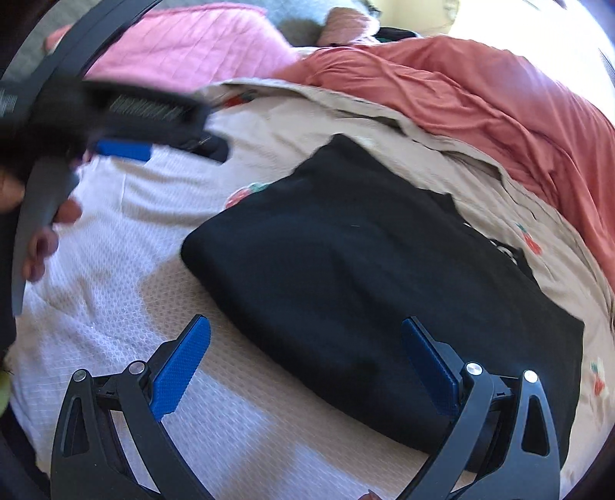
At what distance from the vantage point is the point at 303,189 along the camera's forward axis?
200mm

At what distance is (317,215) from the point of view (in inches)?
7.11

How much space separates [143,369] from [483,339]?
0.193 metres

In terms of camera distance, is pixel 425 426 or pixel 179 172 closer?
pixel 425 426

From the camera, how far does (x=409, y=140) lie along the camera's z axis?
37.1cm

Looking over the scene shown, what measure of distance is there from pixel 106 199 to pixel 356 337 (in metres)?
0.280

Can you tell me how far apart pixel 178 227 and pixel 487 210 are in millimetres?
367

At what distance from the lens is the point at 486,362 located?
109 mm

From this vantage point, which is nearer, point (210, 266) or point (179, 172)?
point (210, 266)

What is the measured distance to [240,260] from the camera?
14.4 cm

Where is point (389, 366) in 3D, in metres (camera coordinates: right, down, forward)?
(0.045, 0.061, 0.111)

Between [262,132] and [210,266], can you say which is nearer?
[210,266]

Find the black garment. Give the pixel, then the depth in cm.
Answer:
[369, 277], 14.6 cm

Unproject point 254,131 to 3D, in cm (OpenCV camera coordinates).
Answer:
(-7.4, -17.8, 30.7)

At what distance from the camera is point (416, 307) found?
135 mm

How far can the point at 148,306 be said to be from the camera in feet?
0.429

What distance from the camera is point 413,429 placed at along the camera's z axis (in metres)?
0.088

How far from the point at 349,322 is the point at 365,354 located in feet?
0.068
